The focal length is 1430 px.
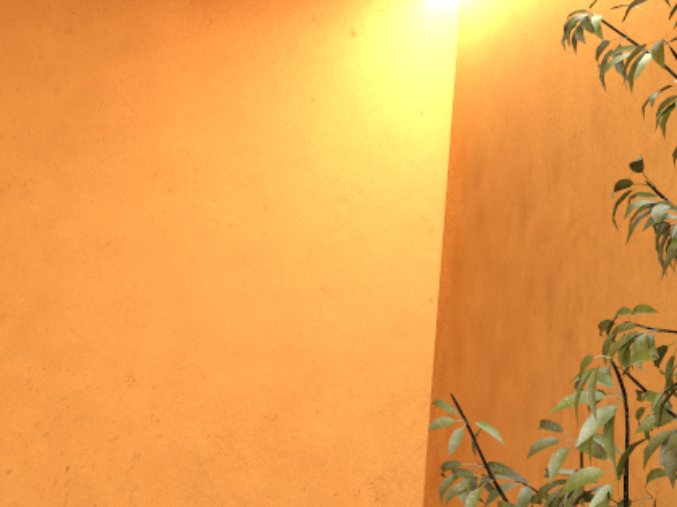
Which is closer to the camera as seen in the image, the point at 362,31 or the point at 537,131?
the point at 537,131

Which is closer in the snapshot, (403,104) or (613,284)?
(613,284)

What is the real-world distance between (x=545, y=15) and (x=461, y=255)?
1133mm

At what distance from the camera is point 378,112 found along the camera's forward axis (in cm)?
562

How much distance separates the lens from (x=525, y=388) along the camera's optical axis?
4343mm

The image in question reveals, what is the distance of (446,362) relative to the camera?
5.40 metres

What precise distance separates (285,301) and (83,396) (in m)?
0.86

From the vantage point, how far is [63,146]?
17.8 feet

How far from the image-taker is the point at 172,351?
18.0 feet

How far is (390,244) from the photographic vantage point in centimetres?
561

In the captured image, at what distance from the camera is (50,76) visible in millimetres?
5431

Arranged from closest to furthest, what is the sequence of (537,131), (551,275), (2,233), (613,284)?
1. (613,284)
2. (551,275)
3. (537,131)
4. (2,233)

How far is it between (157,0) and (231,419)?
164 centimetres

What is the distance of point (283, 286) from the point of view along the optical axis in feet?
18.2

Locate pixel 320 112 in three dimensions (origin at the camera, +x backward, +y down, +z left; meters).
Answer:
(-5.58, -0.55, 0.07)

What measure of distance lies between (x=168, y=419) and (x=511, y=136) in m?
1.74

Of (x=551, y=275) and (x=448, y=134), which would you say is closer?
(x=551, y=275)

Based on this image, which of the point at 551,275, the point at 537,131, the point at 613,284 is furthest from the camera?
the point at 537,131

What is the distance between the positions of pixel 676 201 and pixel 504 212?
1.47 m

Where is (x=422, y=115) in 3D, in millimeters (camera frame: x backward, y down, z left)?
(-5641, -536, -323)

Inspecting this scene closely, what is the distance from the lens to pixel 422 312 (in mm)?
5627

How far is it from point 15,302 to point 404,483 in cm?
167

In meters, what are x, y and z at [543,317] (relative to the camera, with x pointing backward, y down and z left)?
(-4.22, 0.19, -0.59)
